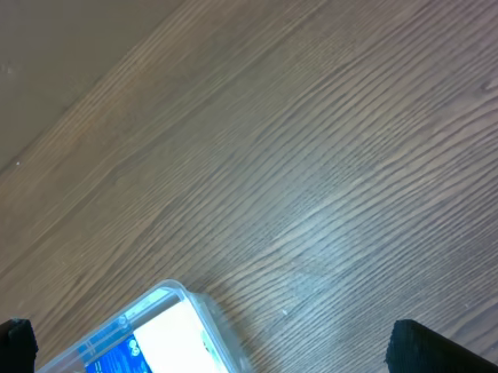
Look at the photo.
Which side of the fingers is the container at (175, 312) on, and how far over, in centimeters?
3.5cm left.
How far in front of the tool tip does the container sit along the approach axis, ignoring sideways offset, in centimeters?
Roughly 24.6cm ahead of the tips.
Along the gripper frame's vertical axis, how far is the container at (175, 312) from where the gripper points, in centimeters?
It's 20.3cm down.
